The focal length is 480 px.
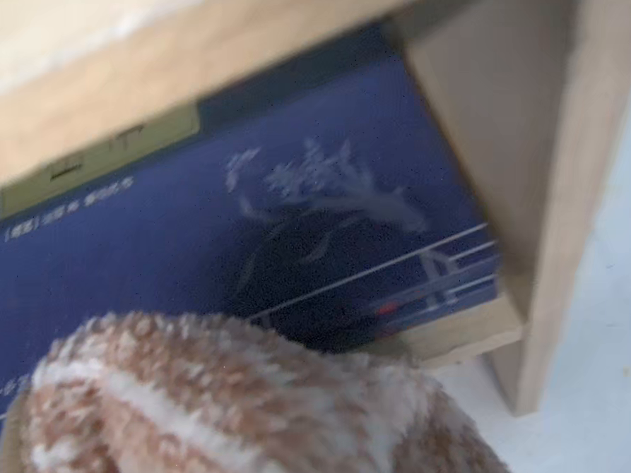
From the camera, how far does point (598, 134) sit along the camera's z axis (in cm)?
8.3

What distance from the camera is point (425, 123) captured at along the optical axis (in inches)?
6.24

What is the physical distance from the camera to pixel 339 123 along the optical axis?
0.553 ft

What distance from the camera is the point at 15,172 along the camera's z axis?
0.194 feet

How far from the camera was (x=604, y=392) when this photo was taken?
254mm

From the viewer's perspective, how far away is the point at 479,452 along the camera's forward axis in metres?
0.081

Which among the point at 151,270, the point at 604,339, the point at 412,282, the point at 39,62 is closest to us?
the point at 39,62

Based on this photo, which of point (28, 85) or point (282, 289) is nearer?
point (28, 85)

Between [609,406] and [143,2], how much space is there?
0.279 metres

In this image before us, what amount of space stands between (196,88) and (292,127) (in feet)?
0.392

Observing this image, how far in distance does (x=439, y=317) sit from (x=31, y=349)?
0.445 feet

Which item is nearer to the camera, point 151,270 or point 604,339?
point 151,270

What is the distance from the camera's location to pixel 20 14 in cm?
5.8

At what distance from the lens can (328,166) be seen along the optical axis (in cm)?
16.1

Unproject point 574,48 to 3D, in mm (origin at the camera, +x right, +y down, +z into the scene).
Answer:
(35, -24, 66)

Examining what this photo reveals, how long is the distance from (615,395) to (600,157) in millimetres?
210

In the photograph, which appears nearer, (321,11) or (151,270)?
(321,11)

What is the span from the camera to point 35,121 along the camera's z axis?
0.055 m

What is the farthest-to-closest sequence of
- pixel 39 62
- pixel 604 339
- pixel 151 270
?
pixel 604 339 → pixel 151 270 → pixel 39 62

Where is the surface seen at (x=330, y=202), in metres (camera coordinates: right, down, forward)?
(0.004, -0.011, 0.154)

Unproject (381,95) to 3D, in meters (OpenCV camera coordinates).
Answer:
(0.023, -0.047, 0.169)

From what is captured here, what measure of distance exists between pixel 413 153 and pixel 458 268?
0.129 ft
